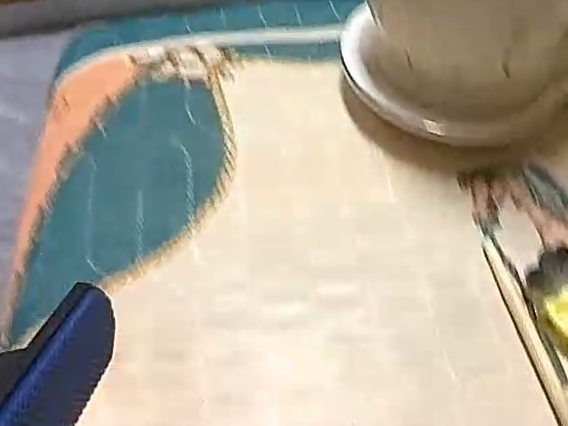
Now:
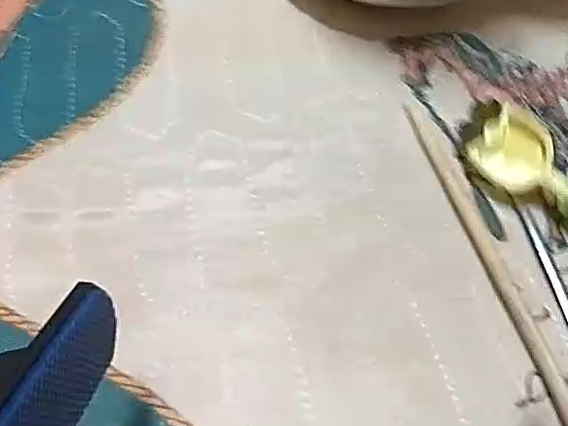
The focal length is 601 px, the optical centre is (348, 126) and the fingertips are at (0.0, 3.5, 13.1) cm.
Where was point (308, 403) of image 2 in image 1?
out of view
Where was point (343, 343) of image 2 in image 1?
out of view
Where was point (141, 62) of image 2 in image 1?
[211, 195]
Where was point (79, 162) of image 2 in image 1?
[150, 300]
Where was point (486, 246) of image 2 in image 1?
[552, 386]
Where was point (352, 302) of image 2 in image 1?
out of view
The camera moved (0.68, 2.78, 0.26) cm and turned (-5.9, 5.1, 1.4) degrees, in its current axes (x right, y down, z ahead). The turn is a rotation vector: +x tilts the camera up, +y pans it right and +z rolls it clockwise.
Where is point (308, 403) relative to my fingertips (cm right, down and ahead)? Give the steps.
Match in image 1: out of view, so can't triangulate
Depth ≈ 14.3 cm
Right of the camera ≈ -1.0 cm
Down from the camera ≈ 7.1 cm
Offset = (right, down, depth) - fingertips = (-1.0, 7.1, 14.3) - (0.0, 3.5, 13.1) = (-1.0, 3.6, 1.2) cm
Between the fingers? no
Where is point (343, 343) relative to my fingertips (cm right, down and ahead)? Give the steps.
Match in image 1: out of view, so can't triangulate
Depth ≈ 15.5 cm
Right of the camera ≈ -0.1 cm
Down from the camera ≈ 5.9 cm
Offset = (right, down, depth) - fingertips = (-0.1, 5.9, 15.5) - (0.0, 3.5, 13.1) = (-0.1, 2.4, 2.4) cm
Between the fingers? no
